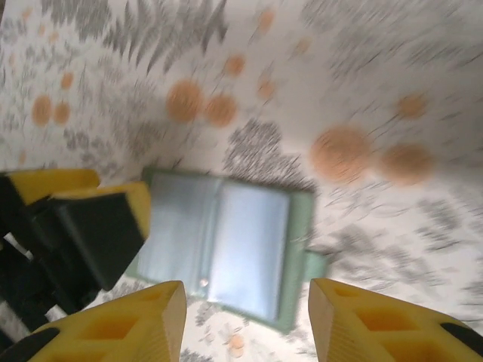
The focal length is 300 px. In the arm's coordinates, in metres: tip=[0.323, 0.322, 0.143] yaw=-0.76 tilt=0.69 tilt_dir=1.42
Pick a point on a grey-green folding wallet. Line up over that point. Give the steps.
Grey-green folding wallet: pixel (227, 237)
Where the gripper would land: (323, 248)
Gap right in the image ≈ -0.077 m
Gap up in the image ≈ 0.007 m
Image right, in the arm's axes = (cos(yaw), sin(yaw)) = (cos(-0.76), sin(-0.76)) = (0.725, -0.689)
Image up, in the arm's axes = (-sin(yaw), cos(yaw)) = (0.689, 0.725)
Move = gap right · image right + gap up · image up = -0.077 · (0.725, -0.689) + 0.007 · (0.689, 0.725) = (-0.051, 0.058) m
Goal = tip + move = (0.323, 0.322) + (-0.051, 0.058) = (0.272, 0.380) m
Length of the move = √((-0.051)² + 0.058²) = 0.077 m
Lined up already (within 0.02 m)? 0.077 ≥ 0.02, so no
